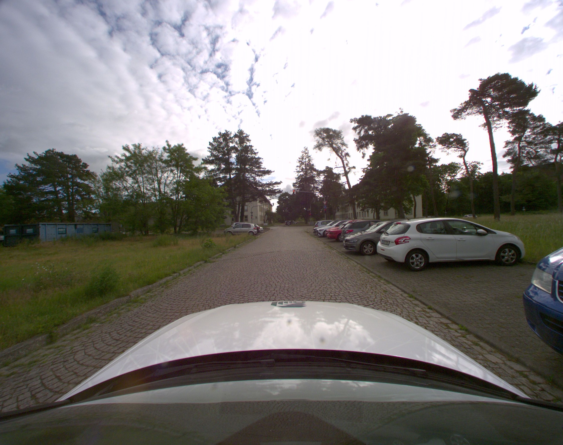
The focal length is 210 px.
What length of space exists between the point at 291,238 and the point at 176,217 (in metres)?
12.2

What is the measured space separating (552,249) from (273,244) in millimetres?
12409

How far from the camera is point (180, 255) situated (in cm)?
891

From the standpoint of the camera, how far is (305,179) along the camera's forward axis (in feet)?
209

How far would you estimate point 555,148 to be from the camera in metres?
38.6

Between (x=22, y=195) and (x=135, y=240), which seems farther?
(x=22, y=195)

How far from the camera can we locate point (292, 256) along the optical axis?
8.83m

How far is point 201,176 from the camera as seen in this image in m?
22.4

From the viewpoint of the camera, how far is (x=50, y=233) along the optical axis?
636 inches

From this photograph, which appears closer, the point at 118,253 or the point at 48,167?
the point at 118,253

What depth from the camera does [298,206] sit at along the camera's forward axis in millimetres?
65171

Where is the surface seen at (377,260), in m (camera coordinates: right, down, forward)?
(3.36, 1.43, 7.71)

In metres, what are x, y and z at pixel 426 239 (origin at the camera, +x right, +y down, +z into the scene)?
(4.08, 0.52, 6.09)

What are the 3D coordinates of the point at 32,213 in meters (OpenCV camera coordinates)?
(-46.79, -1.35, 38.93)

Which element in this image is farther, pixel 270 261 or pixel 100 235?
pixel 100 235

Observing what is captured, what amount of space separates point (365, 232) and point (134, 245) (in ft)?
49.5

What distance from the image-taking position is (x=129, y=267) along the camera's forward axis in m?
7.19

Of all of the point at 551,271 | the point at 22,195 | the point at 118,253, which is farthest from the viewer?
the point at 22,195

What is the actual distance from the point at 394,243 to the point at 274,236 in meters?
16.9

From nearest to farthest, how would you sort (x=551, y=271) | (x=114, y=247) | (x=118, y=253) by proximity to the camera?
(x=551, y=271), (x=118, y=253), (x=114, y=247)

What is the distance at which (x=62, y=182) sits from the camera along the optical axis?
43.7m

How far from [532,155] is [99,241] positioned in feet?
236

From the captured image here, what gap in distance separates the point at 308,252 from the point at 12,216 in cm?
5957
